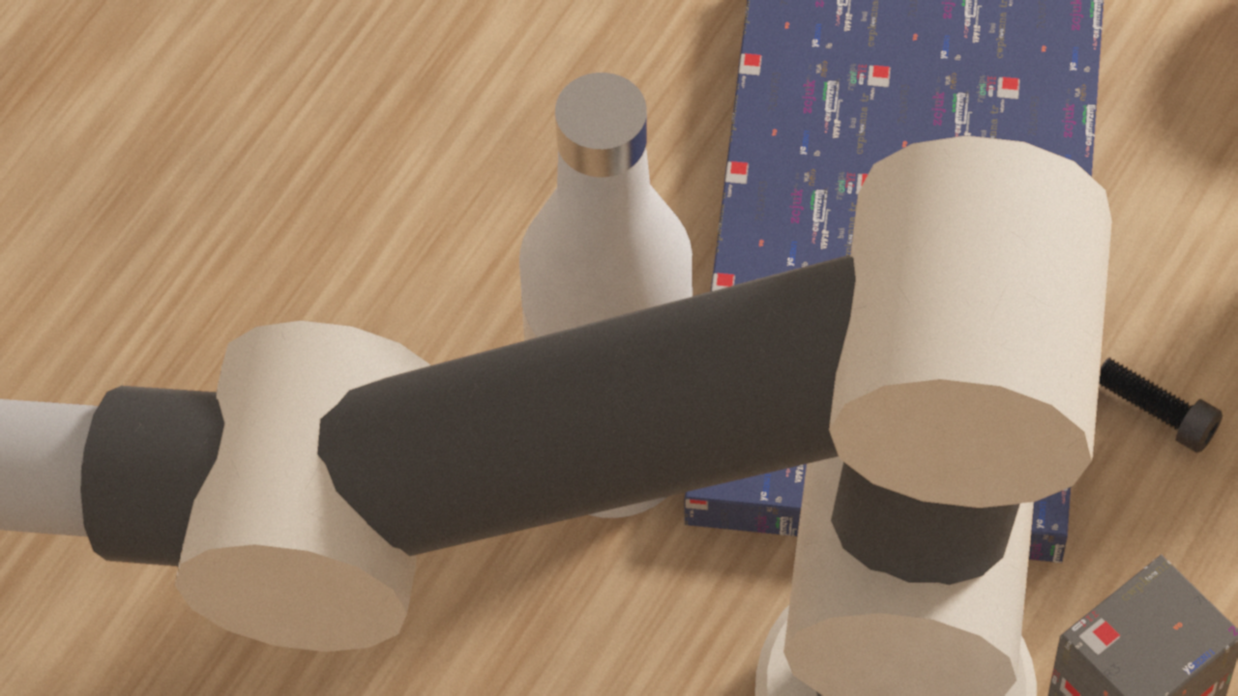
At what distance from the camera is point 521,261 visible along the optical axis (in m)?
1.309

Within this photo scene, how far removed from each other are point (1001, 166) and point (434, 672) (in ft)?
1.234

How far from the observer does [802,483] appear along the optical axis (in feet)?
4.583

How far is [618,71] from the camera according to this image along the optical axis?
1.517 m

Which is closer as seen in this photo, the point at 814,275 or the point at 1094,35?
the point at 814,275

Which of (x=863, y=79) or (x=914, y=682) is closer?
(x=914, y=682)

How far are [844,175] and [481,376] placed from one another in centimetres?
31.8

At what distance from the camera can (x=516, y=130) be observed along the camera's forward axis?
1503 mm

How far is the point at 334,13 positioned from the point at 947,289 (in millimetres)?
511

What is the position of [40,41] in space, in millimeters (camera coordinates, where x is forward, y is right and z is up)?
(1528, -234, 124)

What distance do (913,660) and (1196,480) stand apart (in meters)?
0.233

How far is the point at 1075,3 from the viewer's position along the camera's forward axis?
150.3 cm

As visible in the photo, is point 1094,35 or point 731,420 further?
point 1094,35

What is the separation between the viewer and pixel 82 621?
1398mm

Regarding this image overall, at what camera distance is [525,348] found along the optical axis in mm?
1185

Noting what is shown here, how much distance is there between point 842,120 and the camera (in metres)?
1.477

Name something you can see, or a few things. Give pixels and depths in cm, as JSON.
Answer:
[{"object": "bolt", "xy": [1164, 405], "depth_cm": 142.3}]

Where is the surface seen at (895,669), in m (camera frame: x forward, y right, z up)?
(1.237, 0.090, -0.105)
